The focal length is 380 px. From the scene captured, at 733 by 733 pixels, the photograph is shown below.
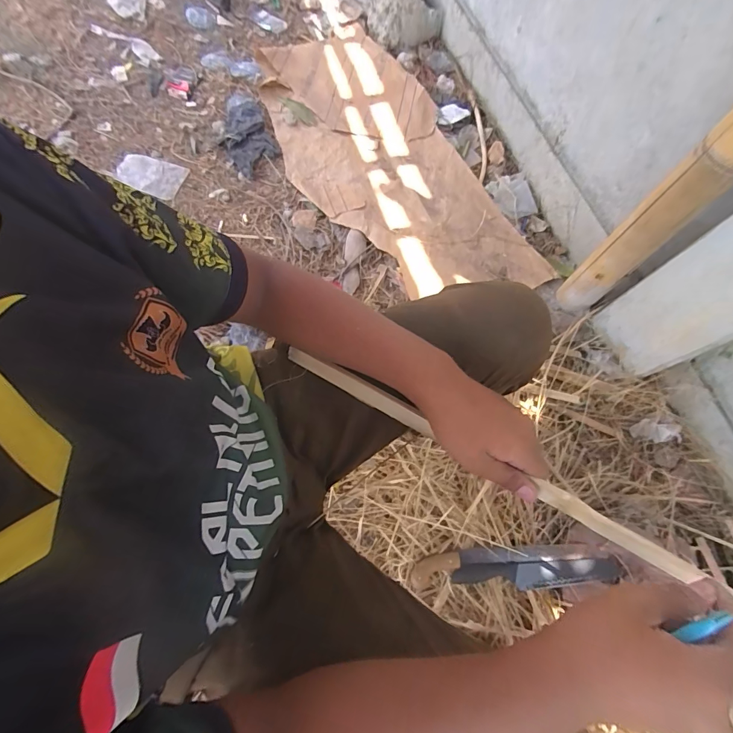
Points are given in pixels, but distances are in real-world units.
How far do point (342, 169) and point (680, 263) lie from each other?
0.849m

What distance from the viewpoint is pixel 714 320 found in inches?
27.13

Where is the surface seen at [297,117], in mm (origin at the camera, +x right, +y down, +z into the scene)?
(-205, -738, 1133)

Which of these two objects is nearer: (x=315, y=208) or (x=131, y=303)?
(x=131, y=303)

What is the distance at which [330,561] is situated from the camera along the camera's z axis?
40.3 cm

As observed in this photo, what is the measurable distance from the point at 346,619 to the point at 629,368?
0.843 metres

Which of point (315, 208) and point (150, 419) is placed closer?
point (150, 419)

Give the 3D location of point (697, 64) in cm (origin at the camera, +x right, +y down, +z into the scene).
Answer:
(57.3, -52.3, 66.2)

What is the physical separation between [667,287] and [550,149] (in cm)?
50.4

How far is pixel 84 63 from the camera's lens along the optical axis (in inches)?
41.58

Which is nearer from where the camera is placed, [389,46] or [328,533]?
[328,533]

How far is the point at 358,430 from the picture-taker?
422 mm

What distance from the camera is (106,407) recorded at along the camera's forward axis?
20.4cm

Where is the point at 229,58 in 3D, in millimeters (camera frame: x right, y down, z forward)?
(-423, -949, 1177)

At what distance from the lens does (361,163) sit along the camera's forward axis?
111.0 cm

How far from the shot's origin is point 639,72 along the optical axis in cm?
76.7

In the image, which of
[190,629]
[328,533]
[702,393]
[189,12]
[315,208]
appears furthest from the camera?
[189,12]

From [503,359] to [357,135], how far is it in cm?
103.0

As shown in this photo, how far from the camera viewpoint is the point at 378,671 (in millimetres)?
299

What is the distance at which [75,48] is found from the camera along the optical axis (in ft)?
3.533

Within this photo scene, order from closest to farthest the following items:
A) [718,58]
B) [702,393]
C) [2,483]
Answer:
[2,483] < [718,58] < [702,393]

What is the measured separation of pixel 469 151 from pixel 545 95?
24.9cm

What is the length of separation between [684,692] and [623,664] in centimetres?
3.1
